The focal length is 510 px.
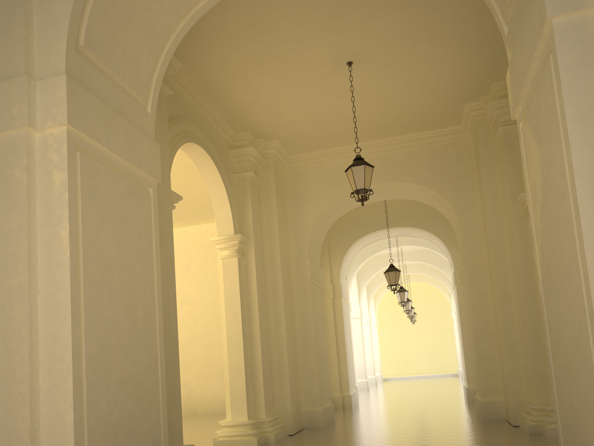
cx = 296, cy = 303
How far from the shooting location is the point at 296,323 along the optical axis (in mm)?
12257

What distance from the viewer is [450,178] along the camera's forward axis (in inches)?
458

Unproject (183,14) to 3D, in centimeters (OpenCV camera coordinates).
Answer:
(-119, -303, 531)

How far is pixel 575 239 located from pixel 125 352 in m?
3.66

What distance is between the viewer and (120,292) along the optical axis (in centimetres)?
458

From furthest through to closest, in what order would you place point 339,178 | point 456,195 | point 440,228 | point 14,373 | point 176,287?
point 176,287
point 440,228
point 339,178
point 456,195
point 14,373

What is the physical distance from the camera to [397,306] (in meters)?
38.0

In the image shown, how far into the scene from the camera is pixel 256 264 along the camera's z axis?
10871mm

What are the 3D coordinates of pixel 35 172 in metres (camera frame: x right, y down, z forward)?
(-2.12, -1.07, 4.12)

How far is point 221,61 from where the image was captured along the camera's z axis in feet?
27.6

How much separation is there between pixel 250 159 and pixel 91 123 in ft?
22.5

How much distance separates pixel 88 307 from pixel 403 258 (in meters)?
22.3

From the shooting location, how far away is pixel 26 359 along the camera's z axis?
3865 mm

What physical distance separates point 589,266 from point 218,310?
50.2 feet

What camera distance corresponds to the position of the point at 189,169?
43.0 feet

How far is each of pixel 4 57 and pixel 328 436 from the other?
8.39 metres

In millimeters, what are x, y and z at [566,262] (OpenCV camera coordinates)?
(1834, -285, 3457)

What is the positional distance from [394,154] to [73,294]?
965 centimetres

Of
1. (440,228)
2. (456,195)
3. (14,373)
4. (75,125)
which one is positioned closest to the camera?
(14,373)

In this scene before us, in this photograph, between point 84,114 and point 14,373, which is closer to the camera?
point 14,373

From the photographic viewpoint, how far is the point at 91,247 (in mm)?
4255

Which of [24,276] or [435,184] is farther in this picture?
[435,184]

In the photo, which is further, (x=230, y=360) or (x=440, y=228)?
(x=440, y=228)
